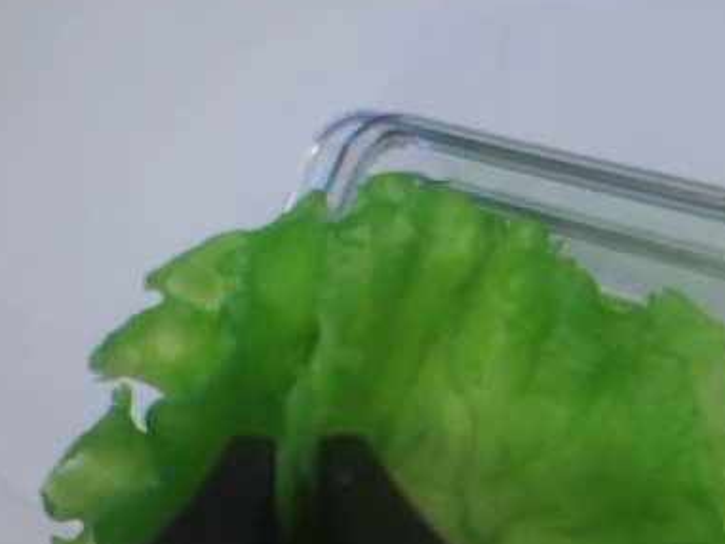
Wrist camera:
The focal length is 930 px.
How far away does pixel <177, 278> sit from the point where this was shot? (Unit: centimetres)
13.6

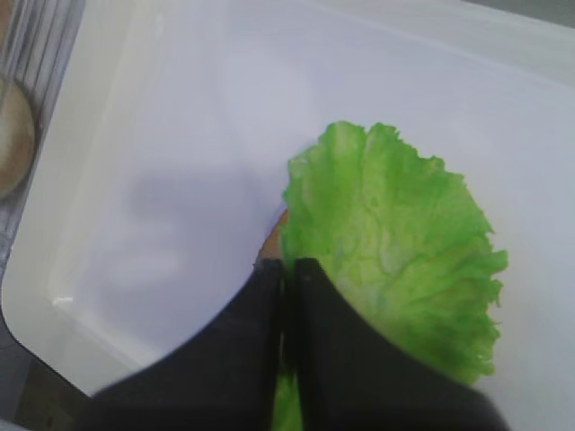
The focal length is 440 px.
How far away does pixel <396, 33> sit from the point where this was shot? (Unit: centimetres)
19.3

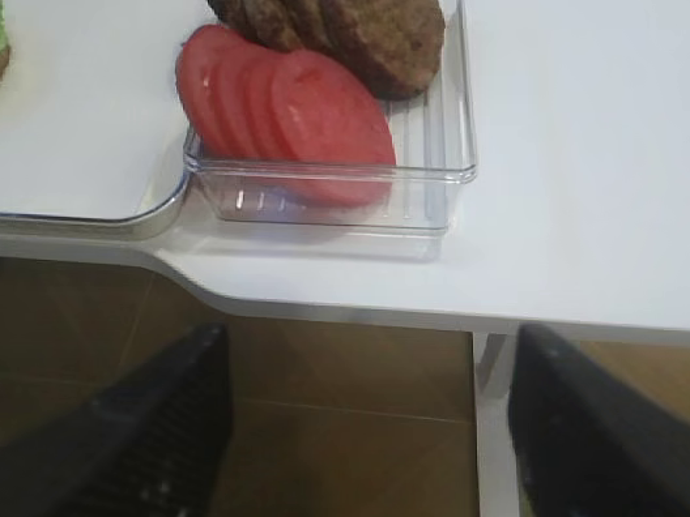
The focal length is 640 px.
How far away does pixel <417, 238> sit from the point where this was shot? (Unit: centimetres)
32.2

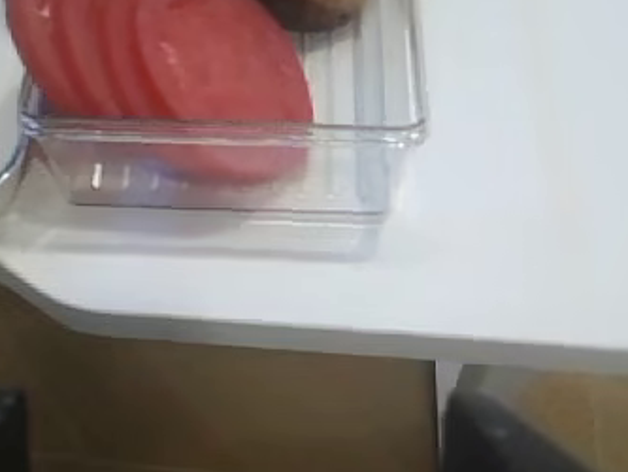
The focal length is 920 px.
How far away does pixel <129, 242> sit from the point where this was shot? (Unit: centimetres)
32.4

